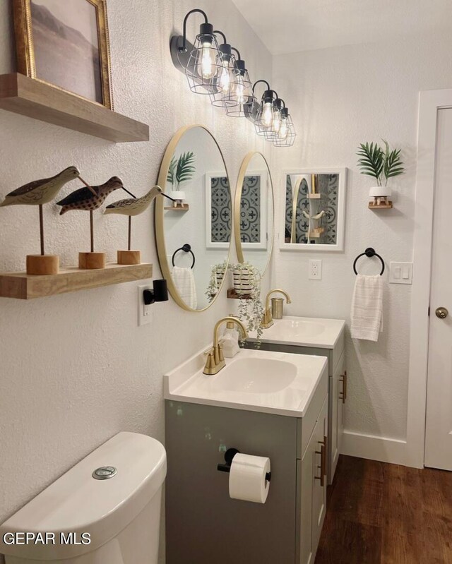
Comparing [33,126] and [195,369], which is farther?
[195,369]

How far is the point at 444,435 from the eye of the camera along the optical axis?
105 inches

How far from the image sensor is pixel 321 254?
2828 millimetres

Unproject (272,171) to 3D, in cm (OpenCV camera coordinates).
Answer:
(29, -69, 288)

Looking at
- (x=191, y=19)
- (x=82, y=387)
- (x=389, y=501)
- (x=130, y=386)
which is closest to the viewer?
(x=82, y=387)

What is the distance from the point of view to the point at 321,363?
1931 millimetres

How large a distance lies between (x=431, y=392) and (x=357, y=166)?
1371 mm

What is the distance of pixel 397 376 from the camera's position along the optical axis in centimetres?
274

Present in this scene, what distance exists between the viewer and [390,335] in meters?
2.72

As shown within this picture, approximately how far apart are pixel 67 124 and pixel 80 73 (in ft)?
0.47

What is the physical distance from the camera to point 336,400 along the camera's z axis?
2451 millimetres

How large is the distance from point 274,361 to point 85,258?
1.14 m

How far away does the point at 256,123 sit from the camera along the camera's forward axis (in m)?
2.42

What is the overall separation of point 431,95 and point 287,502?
2187mm

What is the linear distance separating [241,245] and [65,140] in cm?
134

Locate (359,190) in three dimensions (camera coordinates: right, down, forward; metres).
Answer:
(0.78, -0.53, 2.70)

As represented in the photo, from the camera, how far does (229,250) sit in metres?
2.19

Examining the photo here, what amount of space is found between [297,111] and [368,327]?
4.43 ft

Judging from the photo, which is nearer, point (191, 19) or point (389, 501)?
point (191, 19)

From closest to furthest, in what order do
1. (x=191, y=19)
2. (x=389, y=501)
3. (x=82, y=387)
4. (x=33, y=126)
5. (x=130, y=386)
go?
1. (x=33, y=126)
2. (x=82, y=387)
3. (x=130, y=386)
4. (x=191, y=19)
5. (x=389, y=501)

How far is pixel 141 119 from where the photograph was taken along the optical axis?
1.44m

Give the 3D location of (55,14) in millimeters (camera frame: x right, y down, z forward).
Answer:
(-378, -594, 1031)

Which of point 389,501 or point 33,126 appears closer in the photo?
point 33,126
